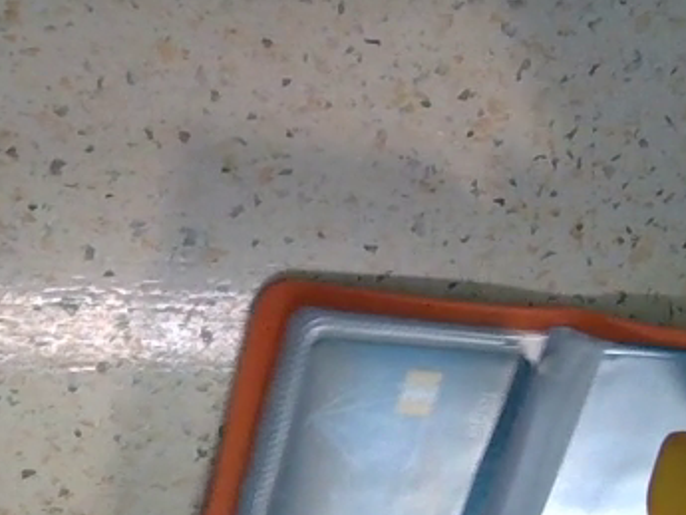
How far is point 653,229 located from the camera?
19.4cm

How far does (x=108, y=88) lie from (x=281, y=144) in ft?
0.116

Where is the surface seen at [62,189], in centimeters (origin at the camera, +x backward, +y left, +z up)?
(-14.0, 5.2, 1.3)

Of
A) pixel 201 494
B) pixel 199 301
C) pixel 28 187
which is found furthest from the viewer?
pixel 201 494

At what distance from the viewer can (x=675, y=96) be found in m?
0.180

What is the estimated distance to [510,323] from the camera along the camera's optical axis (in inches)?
7.33

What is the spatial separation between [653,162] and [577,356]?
48 millimetres

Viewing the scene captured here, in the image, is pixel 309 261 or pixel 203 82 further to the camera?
pixel 309 261

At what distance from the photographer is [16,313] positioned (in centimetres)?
14.6

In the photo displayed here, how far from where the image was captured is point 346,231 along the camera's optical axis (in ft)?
0.541

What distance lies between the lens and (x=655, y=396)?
199 millimetres

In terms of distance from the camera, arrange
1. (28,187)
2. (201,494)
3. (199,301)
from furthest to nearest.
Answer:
(201,494)
(199,301)
(28,187)

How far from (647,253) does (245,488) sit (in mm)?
111

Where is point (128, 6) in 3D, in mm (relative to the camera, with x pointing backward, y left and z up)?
(-130, 38, 44)

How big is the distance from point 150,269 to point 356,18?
0.209 feet

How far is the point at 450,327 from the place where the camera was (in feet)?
0.571

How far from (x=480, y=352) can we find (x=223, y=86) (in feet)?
0.266

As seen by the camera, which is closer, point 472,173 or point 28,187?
point 28,187

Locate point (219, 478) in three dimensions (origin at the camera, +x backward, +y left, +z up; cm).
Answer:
(-17.8, 2.8, -5.0)

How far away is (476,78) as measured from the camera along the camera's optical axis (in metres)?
0.161

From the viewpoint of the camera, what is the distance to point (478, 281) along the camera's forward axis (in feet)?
0.598
